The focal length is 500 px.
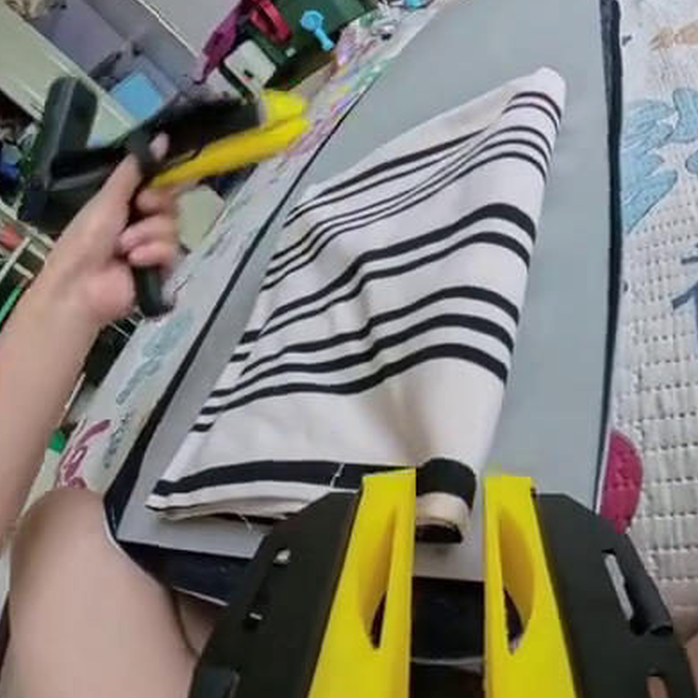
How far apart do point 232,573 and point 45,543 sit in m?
0.29

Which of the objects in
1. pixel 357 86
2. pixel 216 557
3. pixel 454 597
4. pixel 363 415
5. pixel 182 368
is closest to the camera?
pixel 454 597

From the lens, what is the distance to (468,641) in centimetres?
21.2

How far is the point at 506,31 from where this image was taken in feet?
2.66

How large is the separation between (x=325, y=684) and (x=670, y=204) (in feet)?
1.28

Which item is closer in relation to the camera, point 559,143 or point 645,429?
point 645,429

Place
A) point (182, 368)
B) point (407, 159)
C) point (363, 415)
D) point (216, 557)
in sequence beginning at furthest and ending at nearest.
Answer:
point (182, 368) > point (407, 159) > point (216, 557) > point (363, 415)

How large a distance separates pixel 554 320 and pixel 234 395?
301 mm

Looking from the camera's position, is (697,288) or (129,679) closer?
(697,288)

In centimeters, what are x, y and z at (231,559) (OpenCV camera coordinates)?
(-10.1, 16.6, 38.4)

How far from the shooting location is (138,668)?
426mm

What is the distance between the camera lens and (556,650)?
2.44 inches

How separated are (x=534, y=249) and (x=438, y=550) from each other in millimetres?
230

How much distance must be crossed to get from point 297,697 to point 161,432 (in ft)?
2.02

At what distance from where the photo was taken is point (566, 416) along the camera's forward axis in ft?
0.84

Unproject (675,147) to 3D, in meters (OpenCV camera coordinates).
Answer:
(0.263, -0.189, 0.363)

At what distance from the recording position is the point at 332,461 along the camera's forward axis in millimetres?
322

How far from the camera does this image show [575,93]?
48.4 centimetres

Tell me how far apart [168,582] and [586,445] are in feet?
1.33

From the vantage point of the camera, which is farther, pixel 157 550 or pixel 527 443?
pixel 157 550

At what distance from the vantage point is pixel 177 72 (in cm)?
342.8

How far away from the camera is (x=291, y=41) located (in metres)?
2.69

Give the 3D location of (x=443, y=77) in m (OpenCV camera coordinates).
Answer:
(0.142, -0.472, 0.815)
